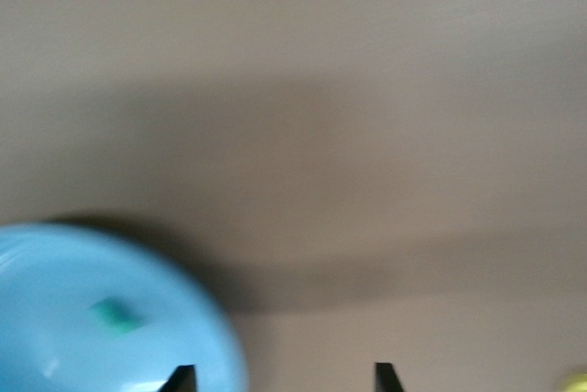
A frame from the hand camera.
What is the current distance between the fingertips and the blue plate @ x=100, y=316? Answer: Around 5.7 inches, I'd say.
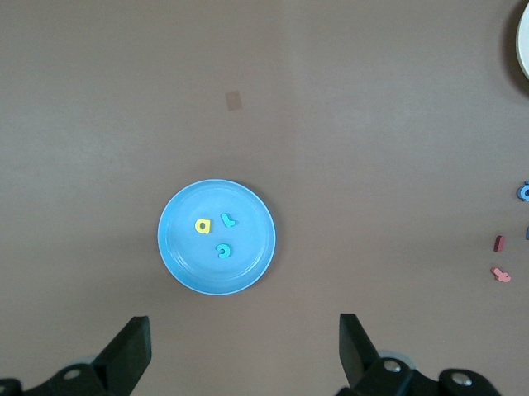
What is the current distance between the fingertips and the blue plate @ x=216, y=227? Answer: Around 15.7 inches, I'd say.
